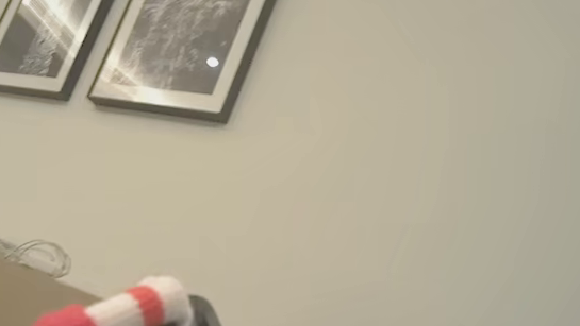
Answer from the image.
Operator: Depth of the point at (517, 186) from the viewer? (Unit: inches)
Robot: 37.9
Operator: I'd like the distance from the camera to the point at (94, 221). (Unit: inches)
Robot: 44.8
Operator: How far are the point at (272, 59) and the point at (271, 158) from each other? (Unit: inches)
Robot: 9.3
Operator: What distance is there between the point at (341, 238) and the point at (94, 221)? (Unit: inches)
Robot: 21.8
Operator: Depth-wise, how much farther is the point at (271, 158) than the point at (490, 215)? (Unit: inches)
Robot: 5.7
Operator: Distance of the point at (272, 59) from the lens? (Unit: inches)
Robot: 47.1
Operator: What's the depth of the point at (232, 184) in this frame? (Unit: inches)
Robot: 43.0
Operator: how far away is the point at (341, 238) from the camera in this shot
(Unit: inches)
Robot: 39.2
